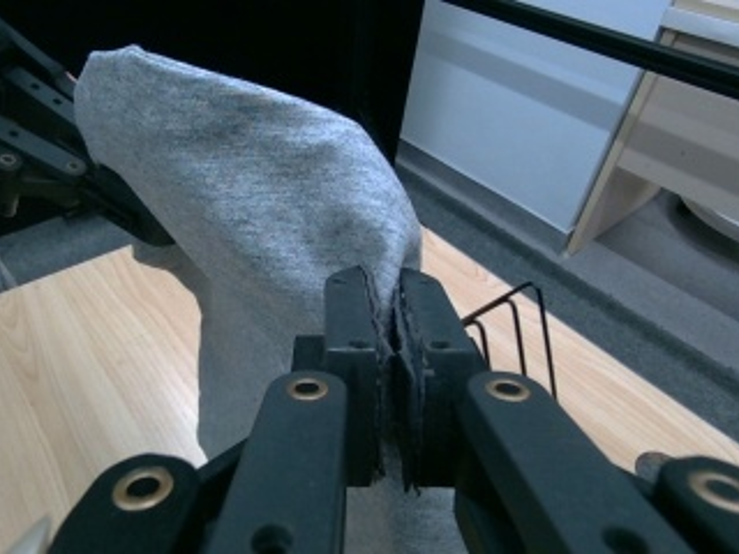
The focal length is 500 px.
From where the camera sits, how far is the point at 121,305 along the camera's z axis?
522 millimetres

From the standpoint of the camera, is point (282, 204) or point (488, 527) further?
point (282, 204)

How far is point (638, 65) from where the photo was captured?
96.2cm

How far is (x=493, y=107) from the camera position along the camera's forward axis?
1588mm

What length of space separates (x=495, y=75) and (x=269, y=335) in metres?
1.58

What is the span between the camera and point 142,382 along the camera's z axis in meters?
0.46

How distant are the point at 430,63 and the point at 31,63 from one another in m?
1.65

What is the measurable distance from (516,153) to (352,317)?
1.63m

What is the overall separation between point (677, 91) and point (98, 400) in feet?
4.51

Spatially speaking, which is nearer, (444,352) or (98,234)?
(444,352)

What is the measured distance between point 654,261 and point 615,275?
0.556 ft

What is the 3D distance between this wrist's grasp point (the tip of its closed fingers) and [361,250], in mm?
13

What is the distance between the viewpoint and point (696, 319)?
1.45 meters

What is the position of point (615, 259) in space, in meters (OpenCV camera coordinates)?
(0.765, -0.054, 1.616)

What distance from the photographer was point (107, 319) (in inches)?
19.90

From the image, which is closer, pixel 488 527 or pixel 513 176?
pixel 488 527

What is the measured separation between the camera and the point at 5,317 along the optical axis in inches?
19.31

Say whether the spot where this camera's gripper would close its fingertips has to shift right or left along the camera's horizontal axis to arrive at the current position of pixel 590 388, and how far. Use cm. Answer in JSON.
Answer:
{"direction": "right", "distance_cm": 21.1}

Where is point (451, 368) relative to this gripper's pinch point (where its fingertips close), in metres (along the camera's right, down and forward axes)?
(0.011, 0.007, -0.035)

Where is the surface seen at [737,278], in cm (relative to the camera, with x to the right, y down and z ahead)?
(111.8, 0.4, 159.6)

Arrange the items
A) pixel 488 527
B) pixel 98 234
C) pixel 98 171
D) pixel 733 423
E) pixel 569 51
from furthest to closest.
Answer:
pixel 98 234, pixel 569 51, pixel 733 423, pixel 98 171, pixel 488 527

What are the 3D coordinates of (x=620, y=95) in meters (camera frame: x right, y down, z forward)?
(0.629, -0.457, 1.302)

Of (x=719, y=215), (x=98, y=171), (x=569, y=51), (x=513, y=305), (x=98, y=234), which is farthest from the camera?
(x=719, y=215)

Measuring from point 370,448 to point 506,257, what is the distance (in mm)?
1565

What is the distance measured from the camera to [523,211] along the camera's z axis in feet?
5.44

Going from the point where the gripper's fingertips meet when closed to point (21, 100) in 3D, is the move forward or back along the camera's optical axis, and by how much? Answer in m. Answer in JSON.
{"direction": "forward", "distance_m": 0.088}

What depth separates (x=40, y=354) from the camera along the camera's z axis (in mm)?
464
